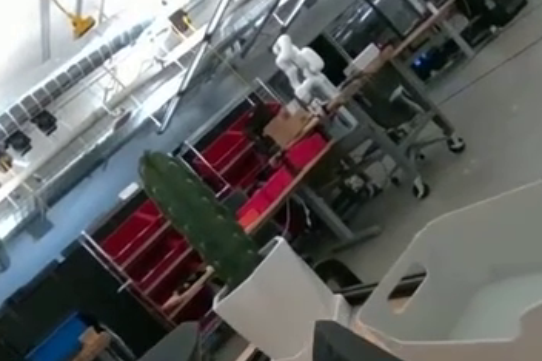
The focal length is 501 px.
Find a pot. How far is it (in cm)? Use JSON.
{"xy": [274, 309], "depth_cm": 60.4}
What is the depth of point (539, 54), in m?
4.025
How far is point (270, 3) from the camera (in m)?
4.722
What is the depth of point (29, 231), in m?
4.468
